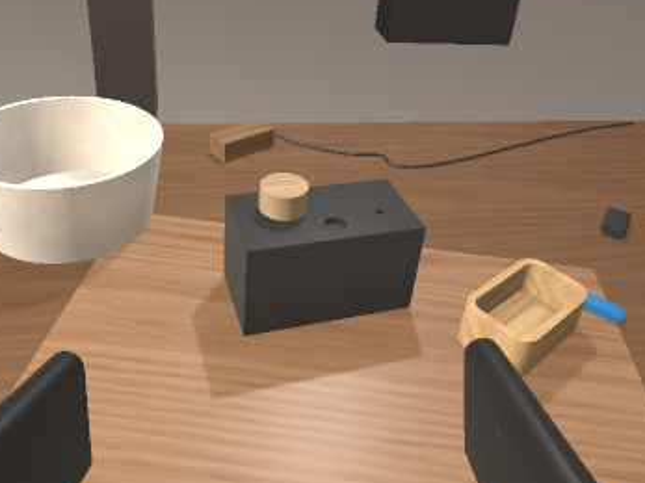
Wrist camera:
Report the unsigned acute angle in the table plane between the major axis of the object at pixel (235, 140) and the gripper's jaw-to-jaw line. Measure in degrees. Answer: 42
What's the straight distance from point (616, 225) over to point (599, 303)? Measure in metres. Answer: 0.11
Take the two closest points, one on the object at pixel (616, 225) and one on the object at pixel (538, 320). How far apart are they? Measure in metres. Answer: 0.12
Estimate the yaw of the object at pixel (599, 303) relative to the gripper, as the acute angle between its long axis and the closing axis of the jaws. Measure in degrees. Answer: 38
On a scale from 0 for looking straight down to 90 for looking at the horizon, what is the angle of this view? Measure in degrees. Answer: 54
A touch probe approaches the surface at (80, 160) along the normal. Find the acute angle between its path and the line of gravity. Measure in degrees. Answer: 80
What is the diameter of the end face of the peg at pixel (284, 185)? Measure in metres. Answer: 0.03
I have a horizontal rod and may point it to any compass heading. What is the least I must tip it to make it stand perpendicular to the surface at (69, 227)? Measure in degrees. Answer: 9
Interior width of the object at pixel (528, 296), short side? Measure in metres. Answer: 0.04
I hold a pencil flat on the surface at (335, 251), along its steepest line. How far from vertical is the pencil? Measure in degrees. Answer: 0
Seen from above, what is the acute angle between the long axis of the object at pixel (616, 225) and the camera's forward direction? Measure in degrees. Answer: 27
